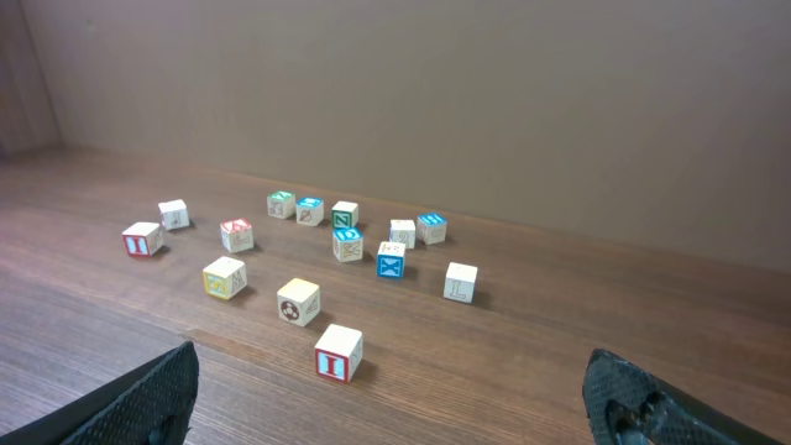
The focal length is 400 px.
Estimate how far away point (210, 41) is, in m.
0.673
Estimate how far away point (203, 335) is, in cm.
36.3
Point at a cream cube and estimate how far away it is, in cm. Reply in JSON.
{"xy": [339, 346], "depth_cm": 31.8}
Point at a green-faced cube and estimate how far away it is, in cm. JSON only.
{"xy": [347, 209], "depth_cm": 56.3}
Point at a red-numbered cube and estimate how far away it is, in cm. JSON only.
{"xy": [143, 241], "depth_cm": 47.1}
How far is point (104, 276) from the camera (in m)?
0.441
